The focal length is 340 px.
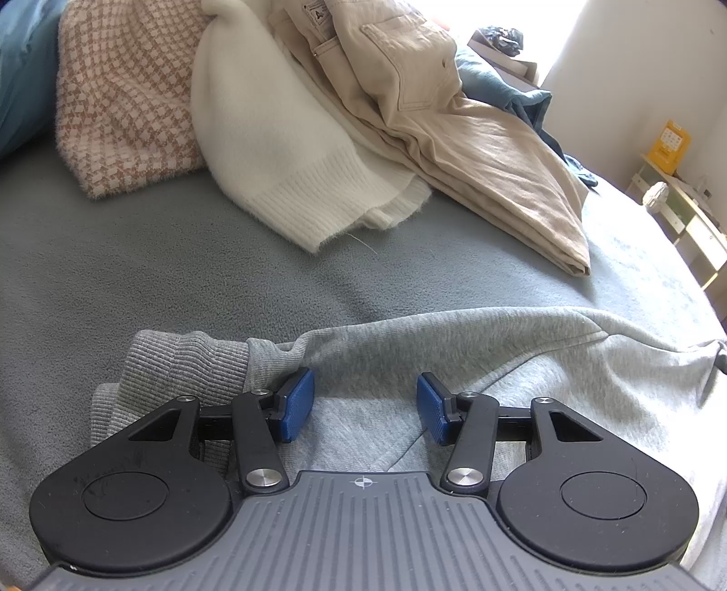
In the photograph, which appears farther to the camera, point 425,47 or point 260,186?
point 425,47

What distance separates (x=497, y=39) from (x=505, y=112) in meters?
1.406

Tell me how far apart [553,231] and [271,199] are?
0.867 ft

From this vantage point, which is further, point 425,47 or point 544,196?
point 544,196

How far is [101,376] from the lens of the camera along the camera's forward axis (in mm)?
122

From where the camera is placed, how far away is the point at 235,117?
0.207 m

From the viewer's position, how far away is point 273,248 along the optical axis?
0.209 metres

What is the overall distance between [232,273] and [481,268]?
0.186 m

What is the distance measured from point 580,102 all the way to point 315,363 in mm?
1806

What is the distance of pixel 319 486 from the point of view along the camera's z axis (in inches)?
2.44

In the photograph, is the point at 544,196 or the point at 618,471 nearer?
the point at 618,471

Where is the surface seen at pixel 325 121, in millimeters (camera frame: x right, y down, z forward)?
(-34, -144, 248)

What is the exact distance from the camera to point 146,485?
0.172 feet

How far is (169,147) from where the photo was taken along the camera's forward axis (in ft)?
0.706

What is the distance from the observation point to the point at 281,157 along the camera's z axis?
8.86 inches

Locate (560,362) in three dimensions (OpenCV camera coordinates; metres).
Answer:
(0.120, 0.038, 0.187)

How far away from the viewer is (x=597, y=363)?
19.3 cm

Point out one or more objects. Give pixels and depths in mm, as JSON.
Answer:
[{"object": "white sweater", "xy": [272, 150], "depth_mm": 222}, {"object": "grey sweatshirt", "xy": [500, 363], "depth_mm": 175}, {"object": "grey blanket", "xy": [136, 272], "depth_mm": 163}, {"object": "checked knit", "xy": [122, 105], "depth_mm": 197}]
